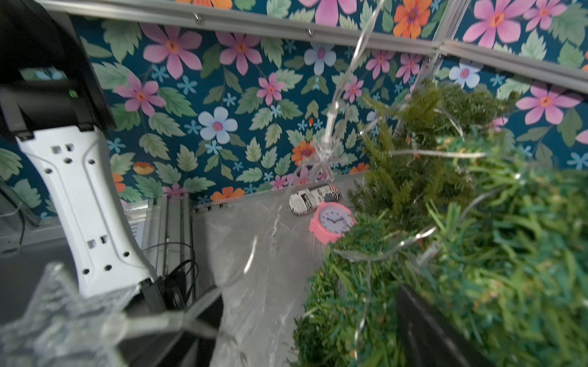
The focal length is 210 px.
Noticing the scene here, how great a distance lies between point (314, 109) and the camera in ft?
1.888

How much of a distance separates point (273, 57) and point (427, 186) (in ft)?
1.283

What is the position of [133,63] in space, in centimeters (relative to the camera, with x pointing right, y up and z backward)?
(-30.2, 19.1, -36.4)

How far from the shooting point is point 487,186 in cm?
9.6

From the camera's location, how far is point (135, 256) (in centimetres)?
23.5

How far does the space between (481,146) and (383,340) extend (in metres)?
0.101

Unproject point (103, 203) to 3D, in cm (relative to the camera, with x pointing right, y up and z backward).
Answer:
(-22.0, -2.5, -22.6)

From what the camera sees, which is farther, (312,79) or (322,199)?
(322,199)

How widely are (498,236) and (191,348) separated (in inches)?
5.03

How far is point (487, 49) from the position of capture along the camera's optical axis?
1.666 feet

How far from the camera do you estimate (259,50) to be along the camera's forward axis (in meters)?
0.435

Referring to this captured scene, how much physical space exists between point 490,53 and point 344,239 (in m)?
0.631

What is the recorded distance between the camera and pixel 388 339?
0.336 feet

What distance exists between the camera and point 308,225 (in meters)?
0.546

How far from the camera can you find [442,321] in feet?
0.204

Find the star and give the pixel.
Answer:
[57, 317]

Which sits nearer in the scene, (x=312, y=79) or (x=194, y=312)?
(x=194, y=312)

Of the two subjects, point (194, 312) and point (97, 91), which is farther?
point (97, 91)
